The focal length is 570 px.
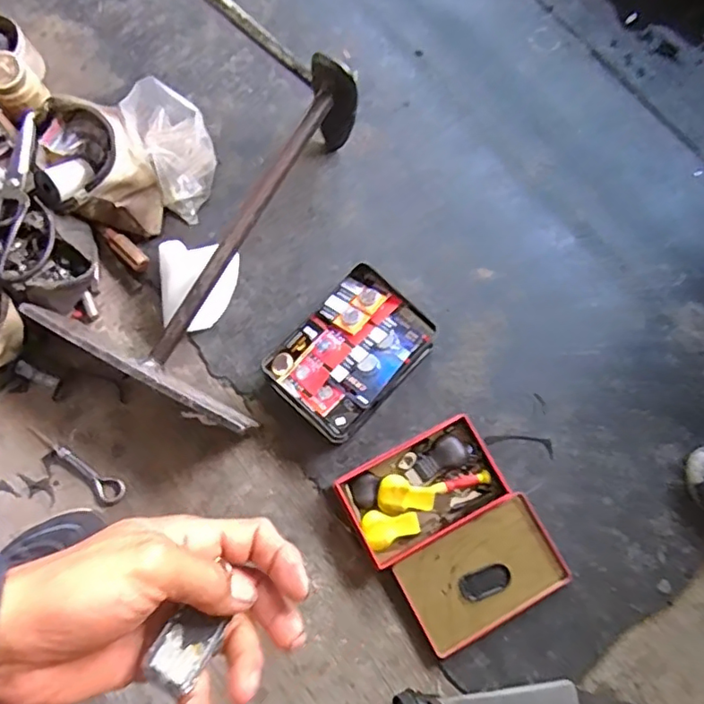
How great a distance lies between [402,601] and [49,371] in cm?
43.4

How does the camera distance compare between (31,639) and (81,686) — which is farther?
(81,686)

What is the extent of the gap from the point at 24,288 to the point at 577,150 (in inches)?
24.55

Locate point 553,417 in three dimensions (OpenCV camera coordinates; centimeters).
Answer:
(21.9, 7.1, 62.3)

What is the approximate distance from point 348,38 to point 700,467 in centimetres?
62.5

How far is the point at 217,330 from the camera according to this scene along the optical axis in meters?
0.62

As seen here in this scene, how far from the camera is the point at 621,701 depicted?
569 mm

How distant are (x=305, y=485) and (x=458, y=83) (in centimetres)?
51.0

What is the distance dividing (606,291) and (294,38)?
0.47 metres

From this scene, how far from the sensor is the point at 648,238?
66.6 cm

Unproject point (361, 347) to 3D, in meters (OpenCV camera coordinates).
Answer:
(0.010, -0.005, 0.585)

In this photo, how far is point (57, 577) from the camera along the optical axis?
23.9 centimetres

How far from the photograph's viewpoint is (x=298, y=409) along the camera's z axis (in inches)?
23.21

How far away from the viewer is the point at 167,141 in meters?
0.59

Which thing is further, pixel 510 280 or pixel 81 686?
pixel 510 280

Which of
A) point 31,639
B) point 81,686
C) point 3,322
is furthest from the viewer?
point 3,322

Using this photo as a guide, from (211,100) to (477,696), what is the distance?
703mm

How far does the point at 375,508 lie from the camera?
1.899ft

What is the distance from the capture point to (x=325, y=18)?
703mm

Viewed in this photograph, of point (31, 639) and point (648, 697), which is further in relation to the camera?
point (648, 697)

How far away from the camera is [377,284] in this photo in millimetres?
613

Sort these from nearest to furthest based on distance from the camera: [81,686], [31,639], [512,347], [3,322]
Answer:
1. [31,639]
2. [81,686]
3. [3,322]
4. [512,347]

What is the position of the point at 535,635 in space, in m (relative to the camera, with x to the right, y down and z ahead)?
(0.184, 0.285, 0.577)
